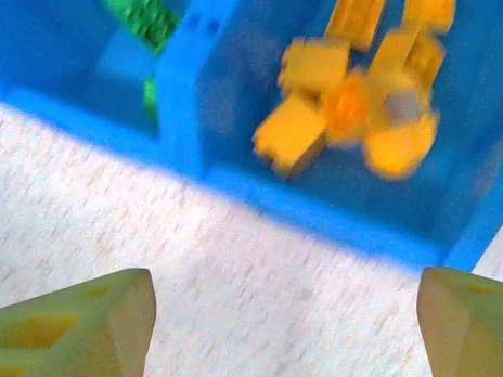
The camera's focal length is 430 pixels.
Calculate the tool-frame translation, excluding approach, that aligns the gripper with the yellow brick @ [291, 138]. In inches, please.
right: 0.2 / down: 1.8
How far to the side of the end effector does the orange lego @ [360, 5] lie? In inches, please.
right: 2.1
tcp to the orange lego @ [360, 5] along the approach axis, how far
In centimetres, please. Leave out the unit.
23.8
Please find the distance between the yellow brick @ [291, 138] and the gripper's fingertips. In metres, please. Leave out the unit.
0.167
